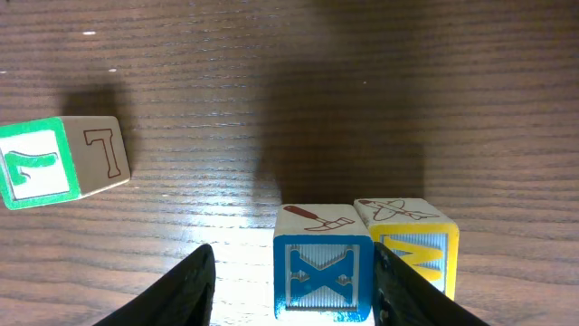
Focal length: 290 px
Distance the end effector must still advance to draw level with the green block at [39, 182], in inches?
Approximately 0.7 in.
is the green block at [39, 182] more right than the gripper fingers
no
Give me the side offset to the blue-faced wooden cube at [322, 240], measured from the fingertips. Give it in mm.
Something like 11 mm to the right.
